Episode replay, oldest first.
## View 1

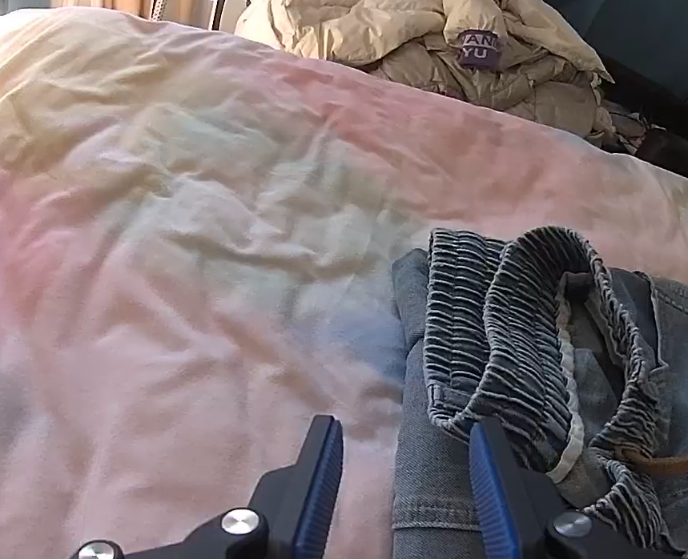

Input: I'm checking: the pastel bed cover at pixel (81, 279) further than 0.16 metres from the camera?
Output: Yes
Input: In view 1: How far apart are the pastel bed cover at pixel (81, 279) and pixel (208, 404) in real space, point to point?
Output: Around 0.102 metres
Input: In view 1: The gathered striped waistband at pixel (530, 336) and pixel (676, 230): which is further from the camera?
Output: Pixel (676, 230)
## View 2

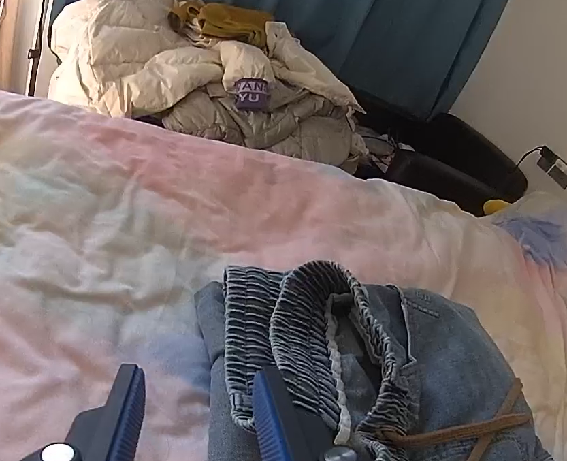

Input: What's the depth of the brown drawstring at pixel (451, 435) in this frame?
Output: Around 0.268 metres
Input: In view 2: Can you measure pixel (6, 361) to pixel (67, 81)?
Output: Around 0.842 metres
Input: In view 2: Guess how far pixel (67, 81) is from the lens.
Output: Around 0.846 metres
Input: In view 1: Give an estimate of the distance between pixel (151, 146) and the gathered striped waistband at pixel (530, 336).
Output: Around 0.283 metres
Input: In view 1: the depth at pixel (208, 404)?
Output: Around 0.225 metres
